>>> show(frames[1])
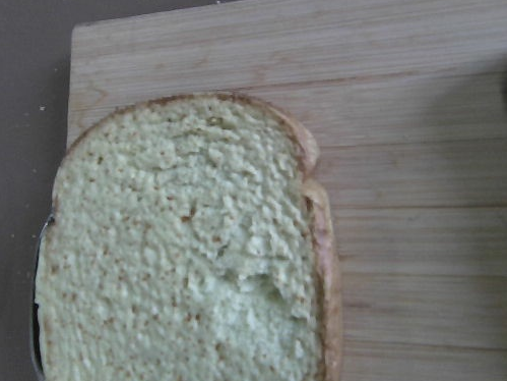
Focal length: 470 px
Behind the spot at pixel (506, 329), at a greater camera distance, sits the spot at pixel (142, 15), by 2.1 inches.
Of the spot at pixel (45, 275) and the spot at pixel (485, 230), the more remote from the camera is the spot at pixel (45, 275).
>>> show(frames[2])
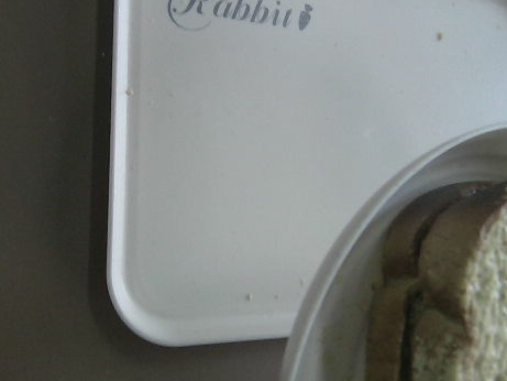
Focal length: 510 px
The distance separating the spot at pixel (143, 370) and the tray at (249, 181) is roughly 4.3 inches.
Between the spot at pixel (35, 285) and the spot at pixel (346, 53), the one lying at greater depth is the spot at pixel (346, 53).
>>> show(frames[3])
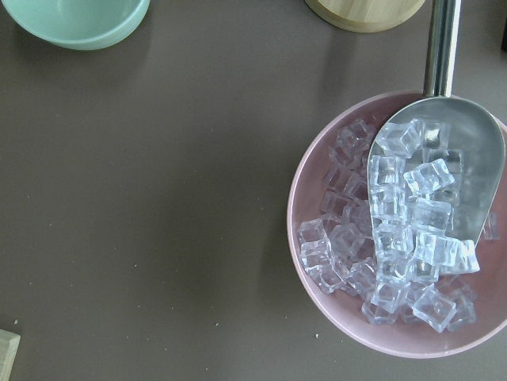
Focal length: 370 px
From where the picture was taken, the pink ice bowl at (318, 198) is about 13.7 inches away.
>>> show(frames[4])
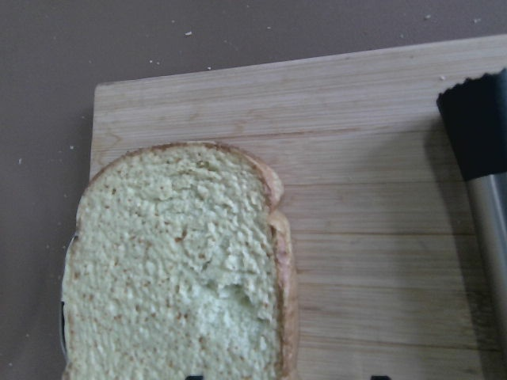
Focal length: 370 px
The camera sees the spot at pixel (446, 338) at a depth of 6.2 inches.
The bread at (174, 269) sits 6.8 inches from the camera.
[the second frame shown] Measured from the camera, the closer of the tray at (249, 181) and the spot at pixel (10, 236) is the spot at pixel (10, 236).
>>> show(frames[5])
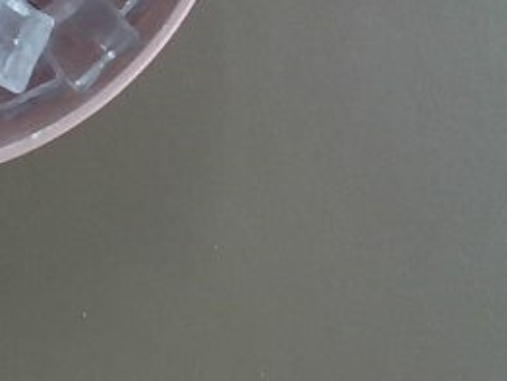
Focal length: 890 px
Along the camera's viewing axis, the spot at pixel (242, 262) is 13.2 inches out.
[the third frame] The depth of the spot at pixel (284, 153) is 14.5 inches.
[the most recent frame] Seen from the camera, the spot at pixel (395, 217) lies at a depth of 13.6 inches.
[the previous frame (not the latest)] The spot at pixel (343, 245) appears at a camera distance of 6.9 inches.
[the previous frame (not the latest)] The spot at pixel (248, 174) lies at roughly 6.7 inches from the camera.
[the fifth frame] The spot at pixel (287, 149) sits 13.2 inches from the camera.
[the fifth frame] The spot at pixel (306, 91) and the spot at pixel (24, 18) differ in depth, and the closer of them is the spot at pixel (24, 18).
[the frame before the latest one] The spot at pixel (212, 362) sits 6.4 inches from the camera.
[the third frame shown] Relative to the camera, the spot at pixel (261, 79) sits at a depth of 14.7 inches.
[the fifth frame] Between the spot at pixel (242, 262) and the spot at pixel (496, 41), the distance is 4.9 inches.
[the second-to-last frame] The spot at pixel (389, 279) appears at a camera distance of 6.6 inches.
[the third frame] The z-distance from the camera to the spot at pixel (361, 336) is 10.7 inches.
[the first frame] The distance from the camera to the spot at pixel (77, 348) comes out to 7.2 inches.
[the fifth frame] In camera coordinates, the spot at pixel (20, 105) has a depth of 10.2 inches.
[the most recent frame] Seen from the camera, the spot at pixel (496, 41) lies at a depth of 13.8 inches.
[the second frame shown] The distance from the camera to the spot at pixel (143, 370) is 9.8 inches.
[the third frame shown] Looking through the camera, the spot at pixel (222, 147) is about 14.5 inches away.
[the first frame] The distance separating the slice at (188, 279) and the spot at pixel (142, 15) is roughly 4.8 inches.
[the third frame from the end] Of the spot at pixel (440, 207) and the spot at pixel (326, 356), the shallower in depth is the spot at pixel (440, 207).
